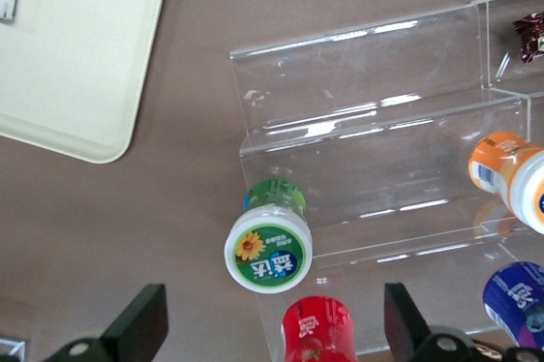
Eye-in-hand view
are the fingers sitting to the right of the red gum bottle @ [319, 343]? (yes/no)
No
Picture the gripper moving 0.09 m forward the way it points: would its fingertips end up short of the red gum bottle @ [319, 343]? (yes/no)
No
